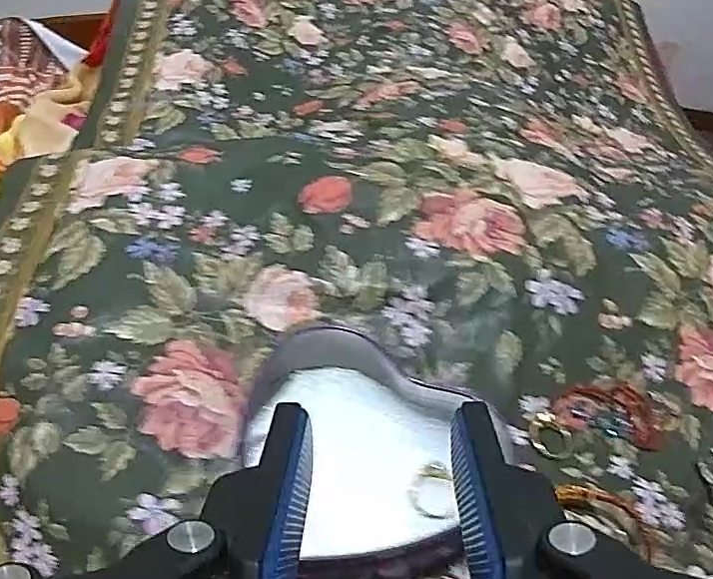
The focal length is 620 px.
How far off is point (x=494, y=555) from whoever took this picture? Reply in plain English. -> It's 77 mm away.
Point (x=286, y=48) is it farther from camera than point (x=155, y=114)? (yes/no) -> Yes
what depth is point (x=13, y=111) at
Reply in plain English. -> About 790 mm.
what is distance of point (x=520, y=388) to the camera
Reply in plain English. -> About 278 mm.
